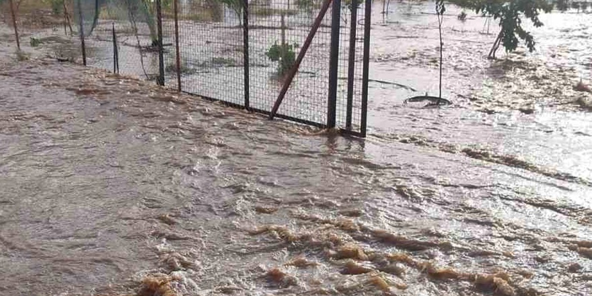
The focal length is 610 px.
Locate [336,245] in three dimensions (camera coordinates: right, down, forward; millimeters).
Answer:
(302, 721, 4504)

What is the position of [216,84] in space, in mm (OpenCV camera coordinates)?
(-1477, -1178, 11250)

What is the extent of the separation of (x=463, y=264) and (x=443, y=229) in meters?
0.57

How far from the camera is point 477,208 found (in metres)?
5.18

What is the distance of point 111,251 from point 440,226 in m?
2.53

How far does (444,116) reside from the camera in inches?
356

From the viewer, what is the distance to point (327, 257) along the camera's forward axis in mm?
4352

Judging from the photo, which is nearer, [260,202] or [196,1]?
[260,202]

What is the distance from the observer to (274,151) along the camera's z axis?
687 centimetres

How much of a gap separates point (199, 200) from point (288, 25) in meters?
9.26

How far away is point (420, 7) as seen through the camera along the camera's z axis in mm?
34438

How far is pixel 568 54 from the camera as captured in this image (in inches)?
599

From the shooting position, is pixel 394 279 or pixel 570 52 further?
pixel 570 52

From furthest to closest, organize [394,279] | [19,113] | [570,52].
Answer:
[570,52]
[19,113]
[394,279]

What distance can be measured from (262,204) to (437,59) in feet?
35.0

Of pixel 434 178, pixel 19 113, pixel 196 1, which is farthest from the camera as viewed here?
pixel 196 1

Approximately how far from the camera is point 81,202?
5.27 meters

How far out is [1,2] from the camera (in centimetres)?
2058

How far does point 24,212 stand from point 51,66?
26.9ft

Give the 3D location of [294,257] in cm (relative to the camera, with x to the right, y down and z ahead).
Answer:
(-1, 79, 435)

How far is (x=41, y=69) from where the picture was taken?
12.0 metres

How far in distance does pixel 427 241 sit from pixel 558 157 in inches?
125
